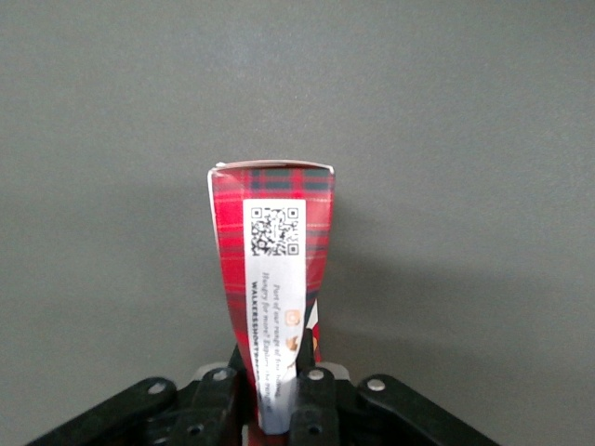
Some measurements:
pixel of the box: (271,269)
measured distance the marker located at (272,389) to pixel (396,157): no marker in view
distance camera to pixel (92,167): 22.0 centimetres
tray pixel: not in this picture
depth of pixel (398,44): 20.5 centimetres
